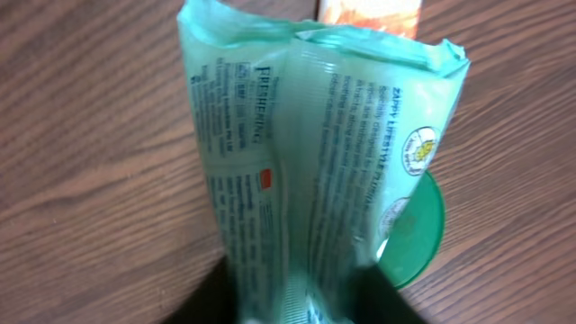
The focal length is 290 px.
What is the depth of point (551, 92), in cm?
19.7
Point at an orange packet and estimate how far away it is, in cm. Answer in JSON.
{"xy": [389, 16], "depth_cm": 15.5}
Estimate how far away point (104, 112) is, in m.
0.18
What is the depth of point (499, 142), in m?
0.20
